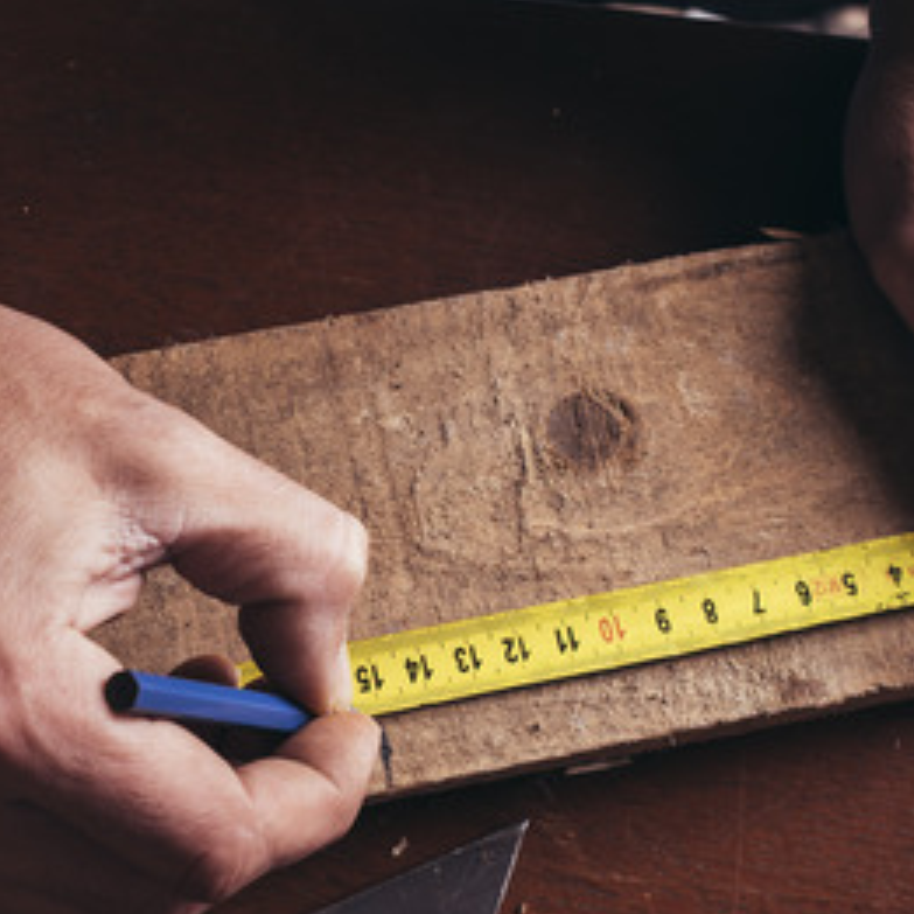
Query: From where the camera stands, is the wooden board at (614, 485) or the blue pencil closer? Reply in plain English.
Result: From the camera's viewpoint, the closer of the wooden board at (614, 485) and the blue pencil is the blue pencil.
